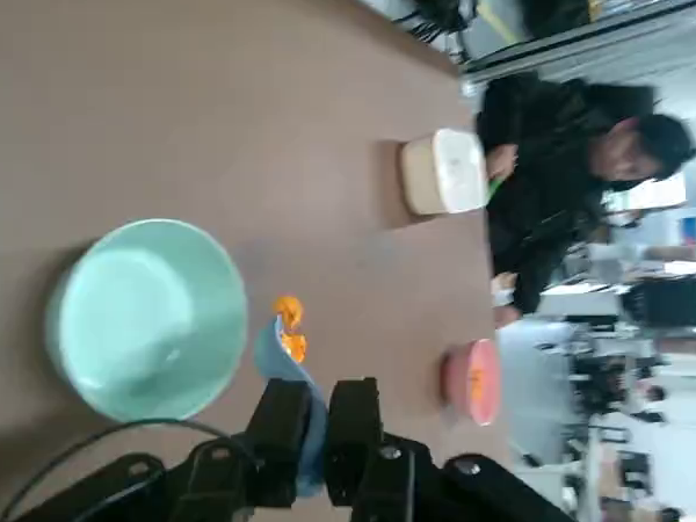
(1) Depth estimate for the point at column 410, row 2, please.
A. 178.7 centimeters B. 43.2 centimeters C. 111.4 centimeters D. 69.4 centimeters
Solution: D.
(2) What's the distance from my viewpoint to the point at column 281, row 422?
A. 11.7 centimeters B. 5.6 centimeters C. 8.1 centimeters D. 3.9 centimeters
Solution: A.
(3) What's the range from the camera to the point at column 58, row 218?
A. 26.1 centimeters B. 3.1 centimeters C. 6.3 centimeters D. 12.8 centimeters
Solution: A.
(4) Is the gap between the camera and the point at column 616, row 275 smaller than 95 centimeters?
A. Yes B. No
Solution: B.
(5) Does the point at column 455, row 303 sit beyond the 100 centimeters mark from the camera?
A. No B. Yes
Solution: A.
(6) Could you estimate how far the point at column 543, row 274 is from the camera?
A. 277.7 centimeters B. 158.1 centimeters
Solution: B.
